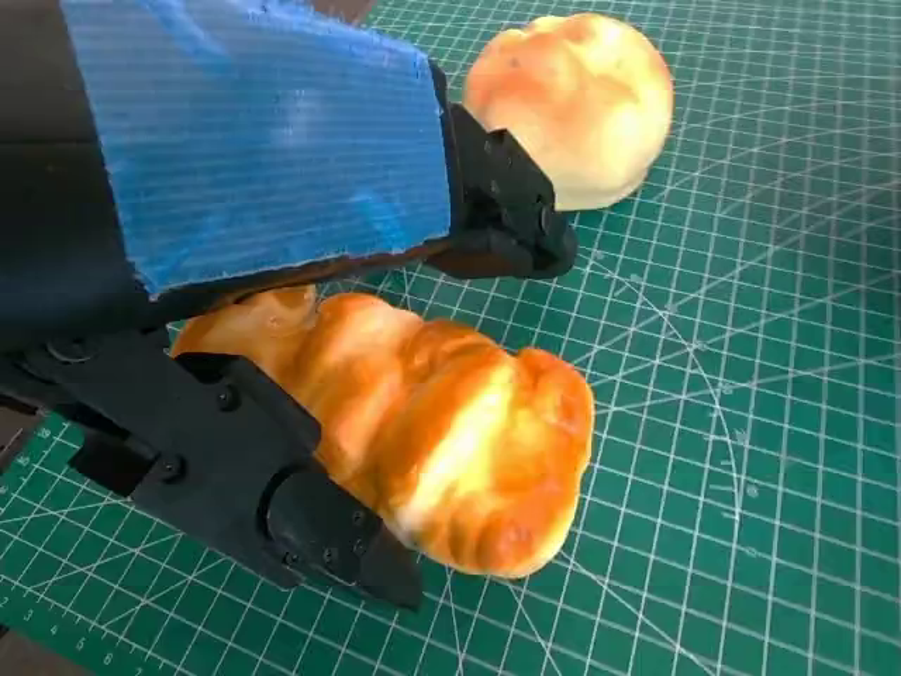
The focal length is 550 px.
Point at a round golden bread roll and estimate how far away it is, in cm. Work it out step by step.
Location: (577, 85)
Endpoints: (516, 29), (646, 172)
Span in the image = sqrt((646 - 516)^2 + (172 - 29)^2) = 193 px
Real span ≈ 6.9 cm
Depth = focal length * real span / span in the image = 550 * 6.9 / 193 = 19.7 cm
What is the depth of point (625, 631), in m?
0.137
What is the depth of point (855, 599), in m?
0.136
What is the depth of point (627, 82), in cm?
18.3
